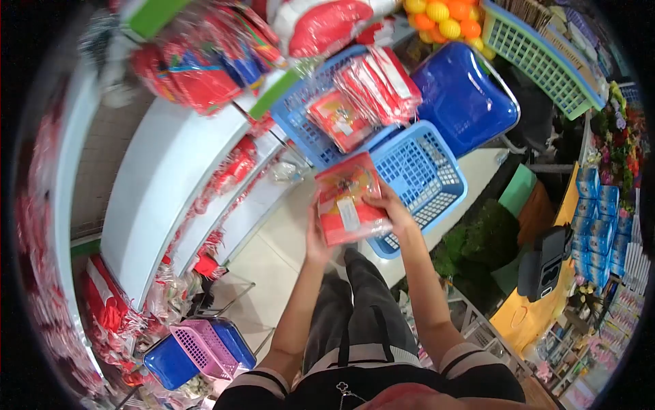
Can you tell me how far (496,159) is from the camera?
3.809 ft

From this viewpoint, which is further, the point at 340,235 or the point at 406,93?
the point at 406,93

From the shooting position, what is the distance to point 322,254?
432 millimetres

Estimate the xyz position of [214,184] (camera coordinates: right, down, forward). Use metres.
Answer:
(-0.427, -0.076, 0.645)

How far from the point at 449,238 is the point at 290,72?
4.129 ft

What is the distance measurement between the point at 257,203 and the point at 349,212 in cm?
82.8

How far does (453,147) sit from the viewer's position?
2.234 ft

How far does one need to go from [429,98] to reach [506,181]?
101.1 cm

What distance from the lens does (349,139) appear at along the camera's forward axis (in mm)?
700

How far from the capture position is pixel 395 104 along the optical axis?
56.0cm

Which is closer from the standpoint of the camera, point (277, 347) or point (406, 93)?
point (277, 347)

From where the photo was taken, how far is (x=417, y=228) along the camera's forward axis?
0.402 m

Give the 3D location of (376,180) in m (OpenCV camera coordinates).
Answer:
(0.085, -0.056, 0.437)

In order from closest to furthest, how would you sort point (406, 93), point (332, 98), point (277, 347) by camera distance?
point (277, 347) → point (406, 93) → point (332, 98)

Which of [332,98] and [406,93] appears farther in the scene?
[332,98]

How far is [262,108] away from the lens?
1.340 feet

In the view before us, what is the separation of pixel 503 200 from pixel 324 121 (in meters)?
1.229

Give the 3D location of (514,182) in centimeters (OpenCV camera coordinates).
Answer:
(122.0, -16.4, 104.2)

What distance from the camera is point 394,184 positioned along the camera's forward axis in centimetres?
77.0

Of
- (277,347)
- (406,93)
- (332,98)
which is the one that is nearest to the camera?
(277,347)

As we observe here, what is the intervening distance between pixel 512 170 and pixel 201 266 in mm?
2257

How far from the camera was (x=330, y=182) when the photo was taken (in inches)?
17.97

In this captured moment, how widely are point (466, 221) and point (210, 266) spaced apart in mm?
1737
